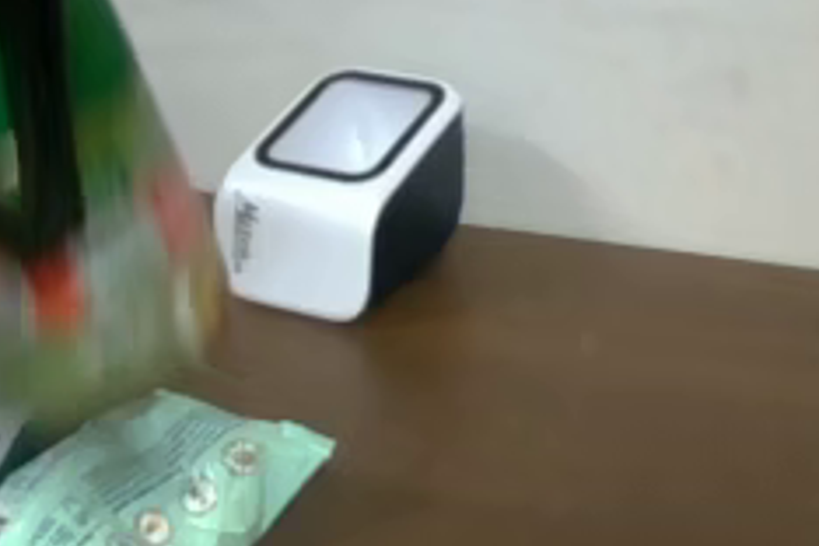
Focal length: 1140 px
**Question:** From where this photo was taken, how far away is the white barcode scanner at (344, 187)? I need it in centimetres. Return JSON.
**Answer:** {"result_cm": 52.8}

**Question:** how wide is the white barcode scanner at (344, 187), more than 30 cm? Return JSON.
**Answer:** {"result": false}

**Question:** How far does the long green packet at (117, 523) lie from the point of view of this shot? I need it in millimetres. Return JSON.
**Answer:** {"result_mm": 339}

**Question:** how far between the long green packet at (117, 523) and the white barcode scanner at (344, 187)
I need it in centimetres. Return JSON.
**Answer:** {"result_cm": 23.2}

